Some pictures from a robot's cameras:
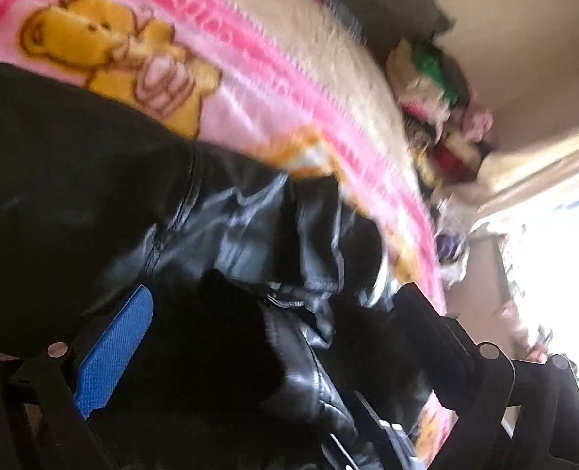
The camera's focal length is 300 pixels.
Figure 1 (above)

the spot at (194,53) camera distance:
10.7 in.
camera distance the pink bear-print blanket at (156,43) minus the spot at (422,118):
-45.3 in.
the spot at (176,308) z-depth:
6.6 in.
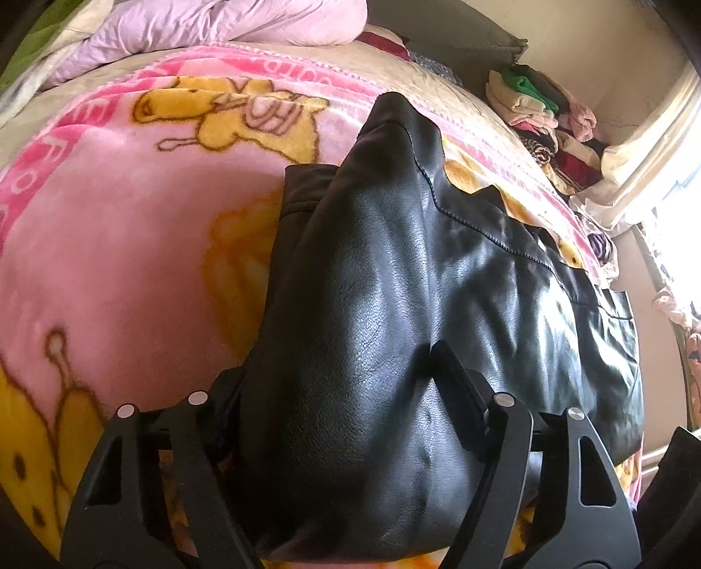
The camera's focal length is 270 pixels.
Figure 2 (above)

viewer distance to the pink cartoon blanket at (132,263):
4.1 in.
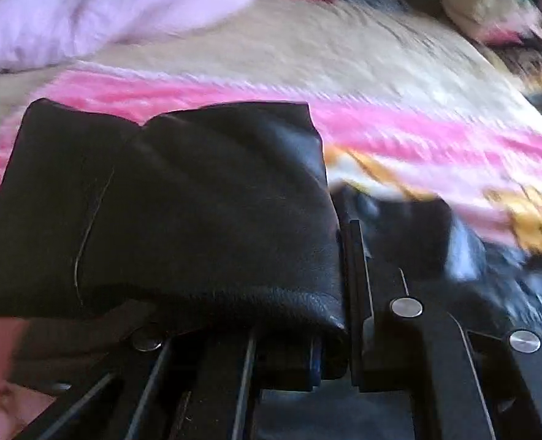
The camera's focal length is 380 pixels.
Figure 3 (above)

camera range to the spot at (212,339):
2.8 in.
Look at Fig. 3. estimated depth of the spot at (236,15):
38.7 in.
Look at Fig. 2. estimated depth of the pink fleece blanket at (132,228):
4.4 in.
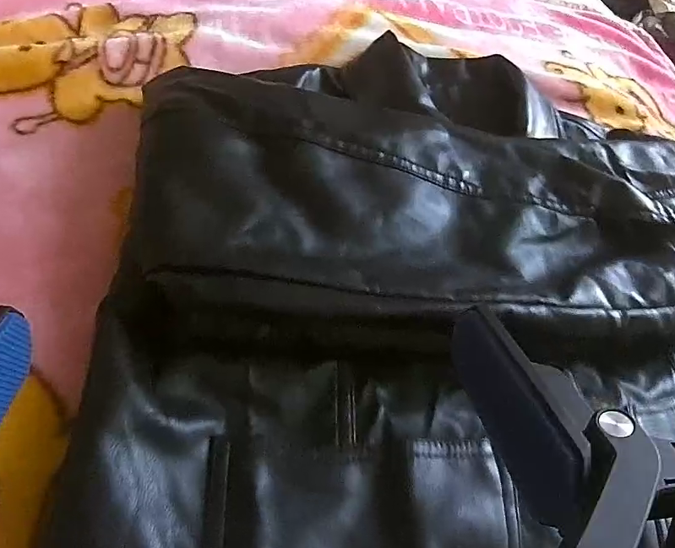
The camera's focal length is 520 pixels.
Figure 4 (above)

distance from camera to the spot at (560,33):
24.1 in.
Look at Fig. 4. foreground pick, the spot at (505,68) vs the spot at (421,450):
The spot at (421,450).
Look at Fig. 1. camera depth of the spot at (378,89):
44.3 in.
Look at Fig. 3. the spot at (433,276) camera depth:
12.7 in.
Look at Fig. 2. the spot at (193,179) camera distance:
5.8 in.
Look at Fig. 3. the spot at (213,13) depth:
32.4 in.
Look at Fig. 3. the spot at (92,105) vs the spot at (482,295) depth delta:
7.8 in.
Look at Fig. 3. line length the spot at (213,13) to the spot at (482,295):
33.5 in.
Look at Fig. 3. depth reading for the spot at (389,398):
9.9 in.
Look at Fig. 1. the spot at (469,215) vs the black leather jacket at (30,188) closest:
The black leather jacket at (30,188).
